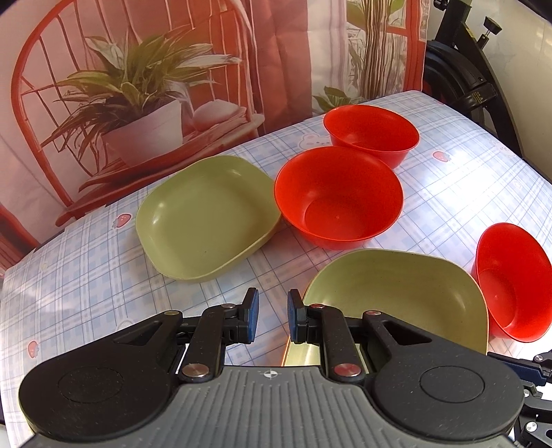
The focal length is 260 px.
**For a two-finger grasp, how wide is the green plate near (215,212)? Report lengths in centimetres. Number only.**
14.3

**i need the depth for the red bowl near (342,196)
Report lengths in centimetres. Number only.**
25.8

**Depth reading at the green plate near (215,212)? Report lengths in centimetres. Number only.**
27.2

